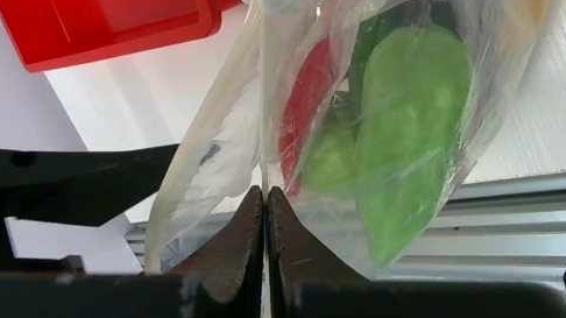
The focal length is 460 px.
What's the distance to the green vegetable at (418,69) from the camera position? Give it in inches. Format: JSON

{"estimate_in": 8.1}

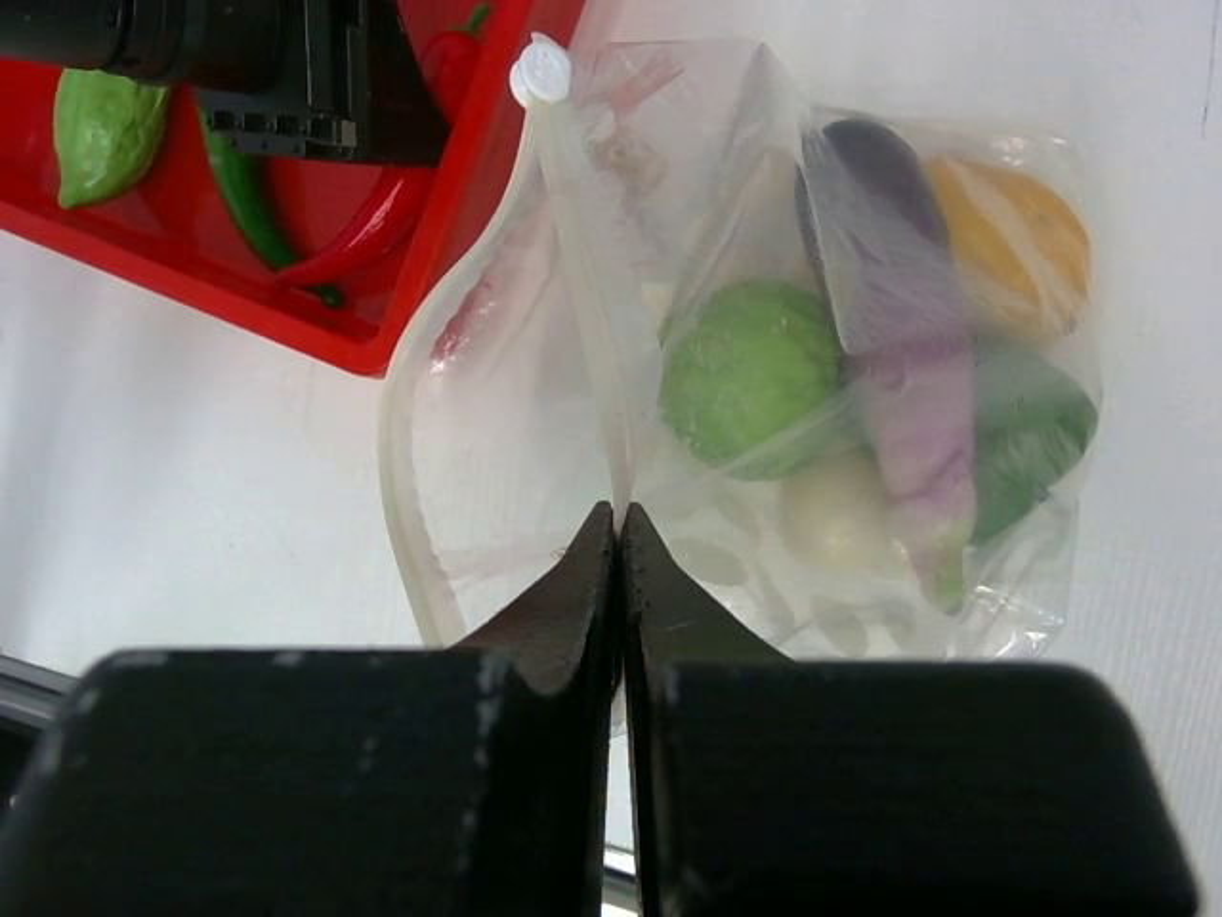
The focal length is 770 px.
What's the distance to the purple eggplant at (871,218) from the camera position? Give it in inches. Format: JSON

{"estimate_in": 13.6}

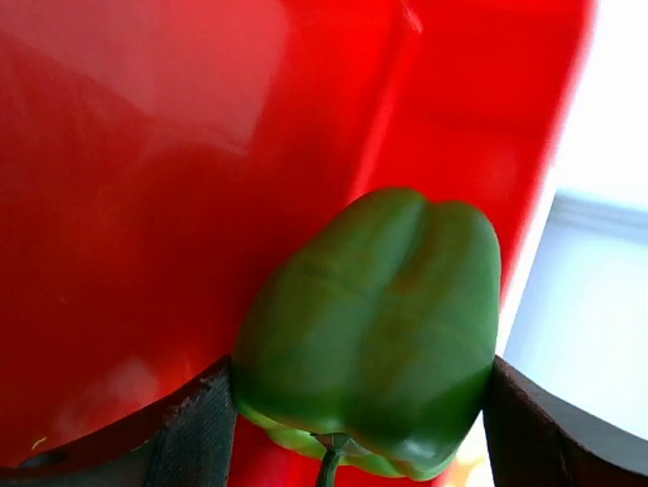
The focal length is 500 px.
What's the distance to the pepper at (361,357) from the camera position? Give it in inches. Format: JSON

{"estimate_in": 4.5}

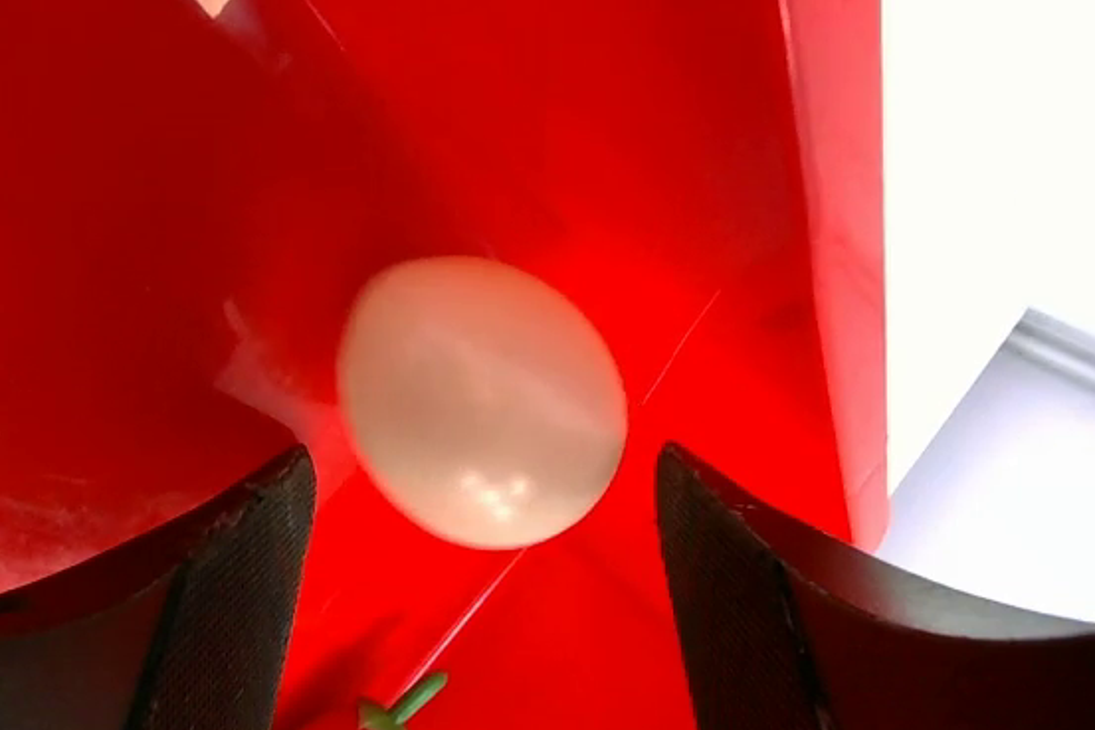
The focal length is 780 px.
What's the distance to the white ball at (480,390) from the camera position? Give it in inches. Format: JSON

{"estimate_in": 5.2}

